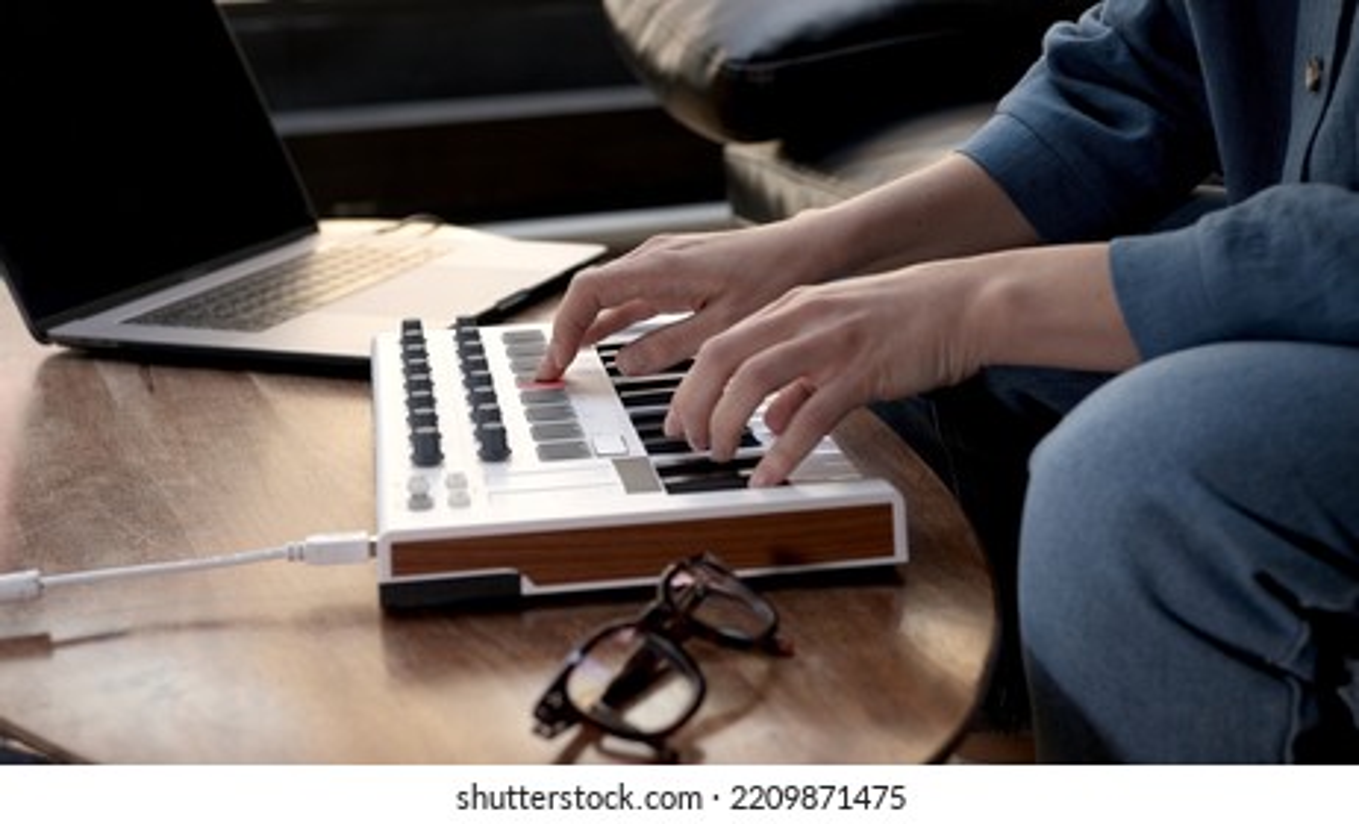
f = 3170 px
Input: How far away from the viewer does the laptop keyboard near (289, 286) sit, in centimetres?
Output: About 168.5 centimetres
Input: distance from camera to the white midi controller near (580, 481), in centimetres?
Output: About 123.0 centimetres
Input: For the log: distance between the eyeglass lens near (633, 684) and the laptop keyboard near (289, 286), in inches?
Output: About 24.8 inches
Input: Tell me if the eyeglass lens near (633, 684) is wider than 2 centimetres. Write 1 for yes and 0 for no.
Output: 1
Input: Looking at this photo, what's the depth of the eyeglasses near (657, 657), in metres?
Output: About 1.114 metres
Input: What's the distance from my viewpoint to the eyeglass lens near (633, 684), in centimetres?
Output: About 110.8 centimetres
